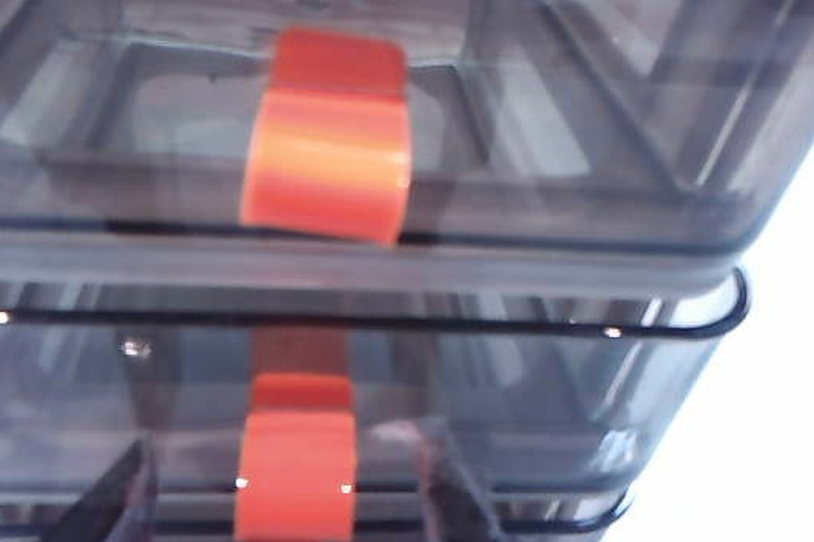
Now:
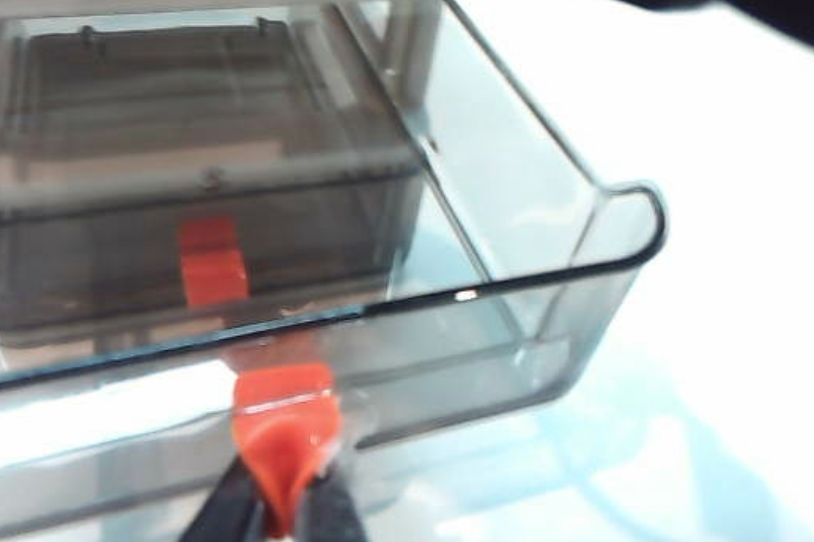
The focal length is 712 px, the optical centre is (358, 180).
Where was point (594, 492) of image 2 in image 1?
out of view
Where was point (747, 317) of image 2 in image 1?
out of view
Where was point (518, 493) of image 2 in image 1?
out of view
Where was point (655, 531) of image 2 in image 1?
out of view
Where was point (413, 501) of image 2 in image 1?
out of view
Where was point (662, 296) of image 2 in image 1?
out of view
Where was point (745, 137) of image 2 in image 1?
out of view
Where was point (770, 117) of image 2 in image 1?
out of view
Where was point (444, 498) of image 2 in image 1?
out of view
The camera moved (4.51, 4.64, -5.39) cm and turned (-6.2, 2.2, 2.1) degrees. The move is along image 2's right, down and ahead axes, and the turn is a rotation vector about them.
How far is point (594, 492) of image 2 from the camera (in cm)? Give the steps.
Same point in image 1: out of view, so can't triangulate
Estimated depth ≈ 18.1 cm
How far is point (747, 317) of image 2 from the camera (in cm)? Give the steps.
Same point in image 1: out of view, so can't triangulate
Estimated depth ≈ 23.4 cm
